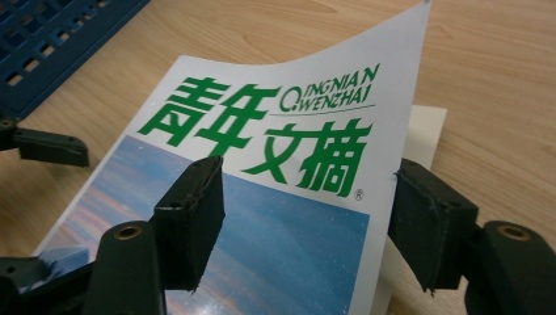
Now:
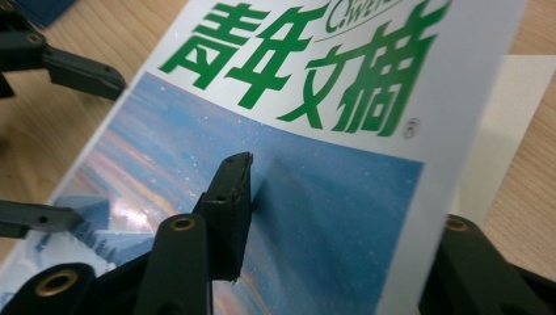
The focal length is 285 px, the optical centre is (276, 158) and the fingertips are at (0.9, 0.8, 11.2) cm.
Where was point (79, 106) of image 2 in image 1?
[49, 179]
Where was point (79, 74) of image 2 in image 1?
[46, 146]
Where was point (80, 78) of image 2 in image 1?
[47, 150]
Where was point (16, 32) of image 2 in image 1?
out of view
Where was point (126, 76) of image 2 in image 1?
[91, 147]
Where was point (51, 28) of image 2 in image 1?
[26, 119]
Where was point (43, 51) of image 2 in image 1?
[14, 133]
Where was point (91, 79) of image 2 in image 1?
[57, 149]
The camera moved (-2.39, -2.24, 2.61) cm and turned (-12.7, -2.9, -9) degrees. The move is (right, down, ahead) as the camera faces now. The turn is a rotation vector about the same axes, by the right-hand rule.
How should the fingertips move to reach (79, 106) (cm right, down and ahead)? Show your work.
Same point in image 1: (49, 179)
Lens distortion: small
Corrected for the turn = (49, 179) rotated by (12.7, 2.9, 9) degrees = (72, 82)
Parallax in y = 82 - 106 = -24 px
Pixels from centre = 82 - 158 = -76 px
Depth = (focal length × move down - pixels from centre × move ahead) / parallax = (285 × (-2.24) - (-76) × 2.61) / (-24) = (-638.4 - (-198.36)) / (-24) = -440.04 / (-24) = 18.3 cm
Right of the camera ≈ -12.8 cm
Down from the camera ≈ -3.3 cm
Offset = (right, down, depth) - fingertips = (-12.8, -3.3, 18.3) - (0.9, 0.8, 11.2) = (-13.7, -4.1, 7.1) cm
Between the fingers? no
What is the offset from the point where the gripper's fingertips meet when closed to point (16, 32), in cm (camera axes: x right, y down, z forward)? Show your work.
Same point in image 1: out of view, so can't triangulate
Depth ≈ 15.2 cm
Right of the camera = (x - centre x) × depth / focal length = (16 - 276) × 15.2 / 285 = -13.9 cm
Down from the camera = (y - centre y) × depth / focal length = (32 - 158) × 15.2 / 285 = -6.7 cm
Offset = (right, down, depth) - fingertips = (-13.9, -6.7, 15.2) - (0.9, 0.8, 11.2) = (-14.8, -7.5, 4.0) cm
Between the fingers? no
